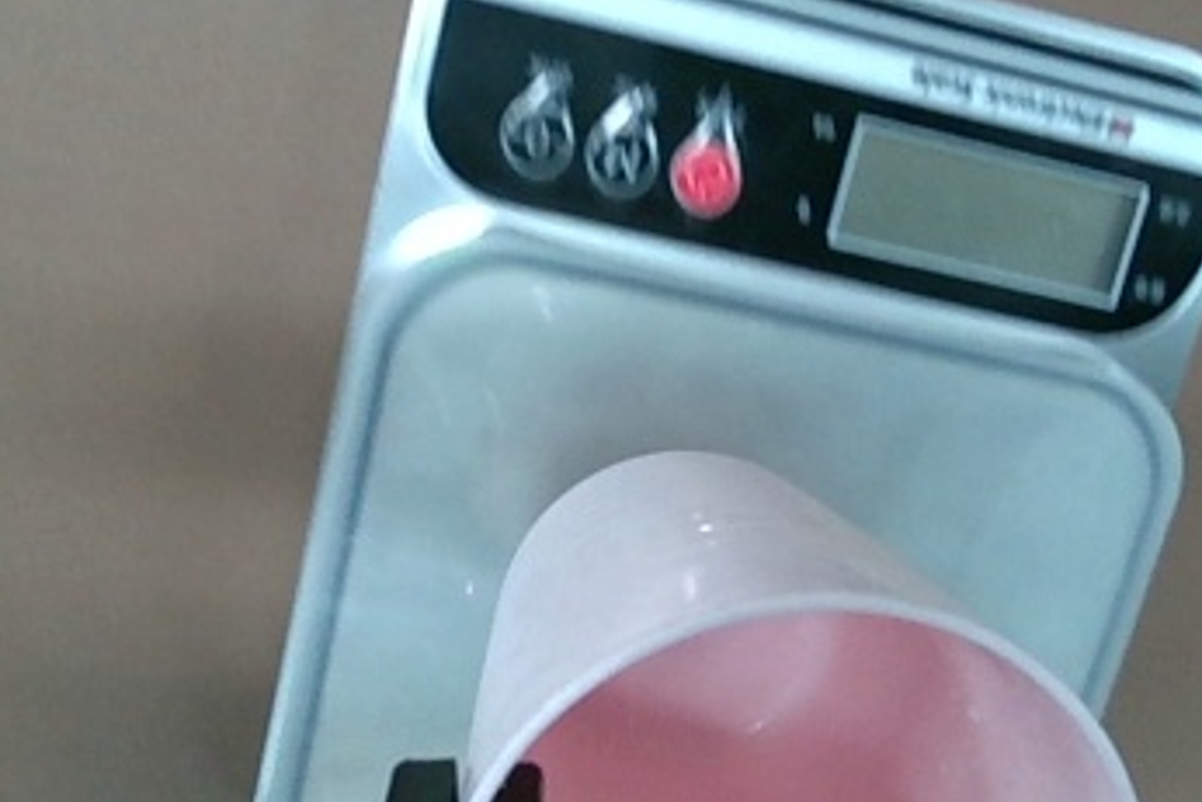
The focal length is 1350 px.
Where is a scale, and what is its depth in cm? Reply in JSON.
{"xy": [866, 234], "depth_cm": 22.7}
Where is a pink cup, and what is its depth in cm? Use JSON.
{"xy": [797, 755], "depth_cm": 20.9}
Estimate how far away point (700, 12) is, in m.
0.218
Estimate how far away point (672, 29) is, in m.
0.217
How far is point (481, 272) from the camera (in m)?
0.214
